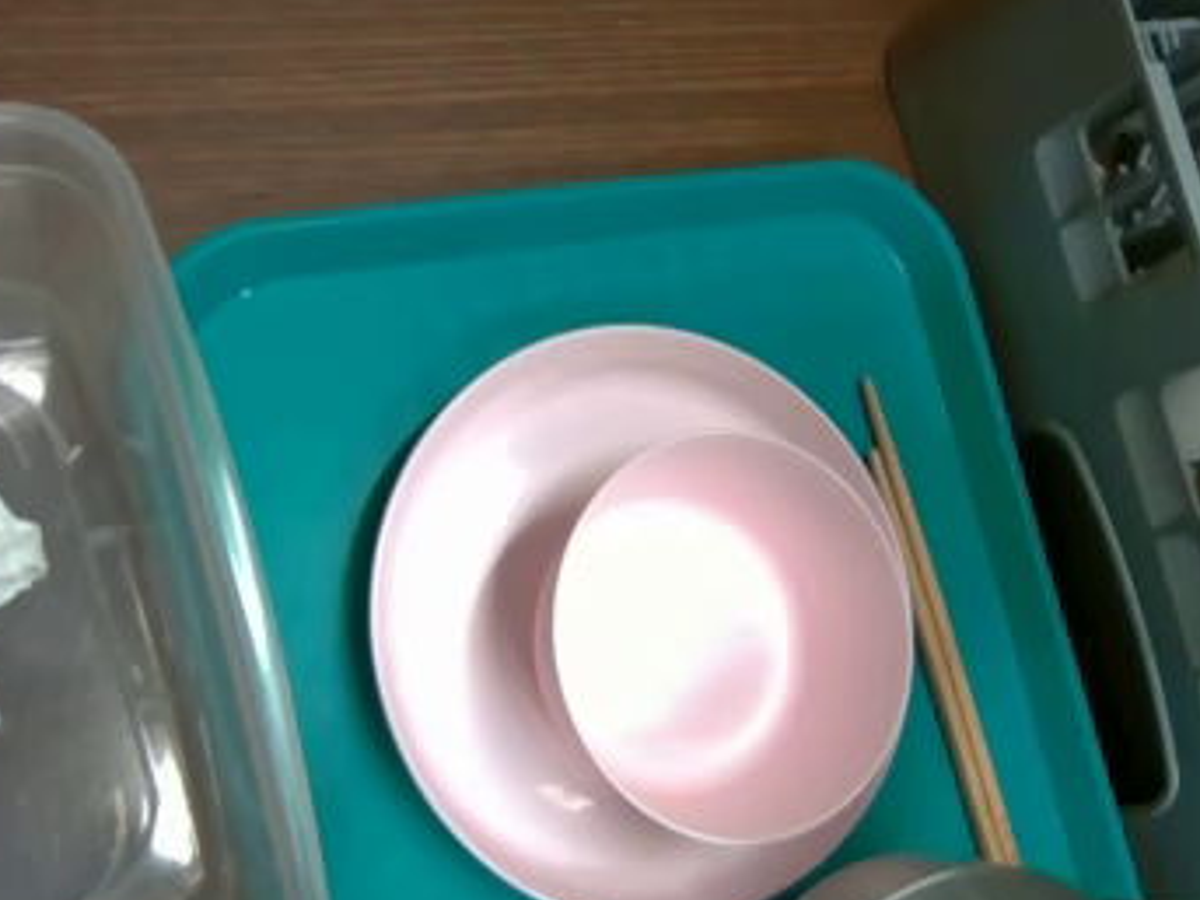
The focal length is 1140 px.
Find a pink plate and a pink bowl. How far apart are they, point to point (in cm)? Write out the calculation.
Pink plate: at (606, 390), depth ~ 36.3 cm
Pink bowl: at (732, 618), depth ~ 37.8 cm
Offset in the image plane ~ 8.4 cm
Depth offset = 37.8 - 36.3 = 1.5 cm
Straight-line distance = sqrt(offset in the image plane**2 + depth offset**2) = sqrt(8.4**2 + 1.5**2) = 8.5 cm
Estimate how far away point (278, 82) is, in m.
0.350
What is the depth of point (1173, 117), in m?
0.371
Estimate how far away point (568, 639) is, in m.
0.346
